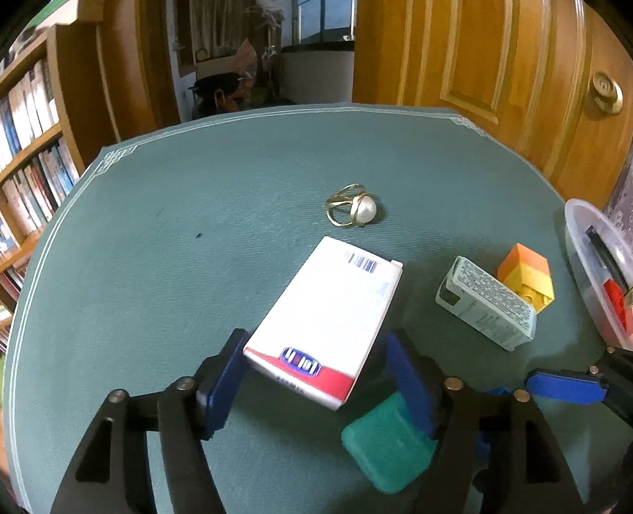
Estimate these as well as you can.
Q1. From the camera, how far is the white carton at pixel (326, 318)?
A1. Estimated at 10.8 cm.

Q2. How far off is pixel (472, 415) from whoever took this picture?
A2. Somewhere near 5.3 cm.

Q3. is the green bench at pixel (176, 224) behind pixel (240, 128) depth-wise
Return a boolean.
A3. false

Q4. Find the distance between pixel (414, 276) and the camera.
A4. That's 15.3 cm.

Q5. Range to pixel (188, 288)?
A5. The depth is 14.1 cm.

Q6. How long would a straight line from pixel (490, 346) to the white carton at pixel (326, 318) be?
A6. Around 10.6 cm, point to point.

